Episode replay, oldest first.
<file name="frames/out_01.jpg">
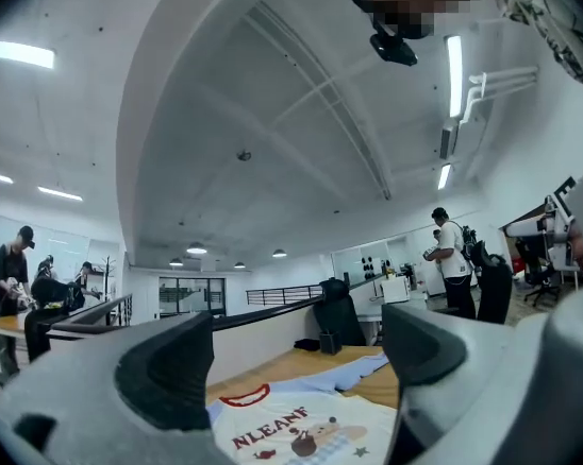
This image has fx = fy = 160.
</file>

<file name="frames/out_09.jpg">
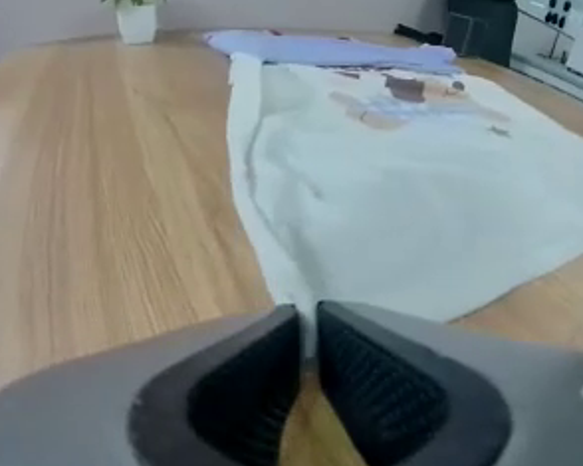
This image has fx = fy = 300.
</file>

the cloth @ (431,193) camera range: 0.2 m
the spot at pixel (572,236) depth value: 0.2 m
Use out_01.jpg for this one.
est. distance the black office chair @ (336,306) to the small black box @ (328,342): 0.5 m
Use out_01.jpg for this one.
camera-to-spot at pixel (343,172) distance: 3.6 m
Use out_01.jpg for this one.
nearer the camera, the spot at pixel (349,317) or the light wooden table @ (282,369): The light wooden table @ (282,369)
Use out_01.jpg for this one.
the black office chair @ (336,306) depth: 1.2 m
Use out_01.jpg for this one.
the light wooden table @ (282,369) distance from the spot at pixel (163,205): 5.1 m
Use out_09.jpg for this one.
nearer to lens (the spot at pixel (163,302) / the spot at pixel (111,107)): The spot at pixel (163,302)
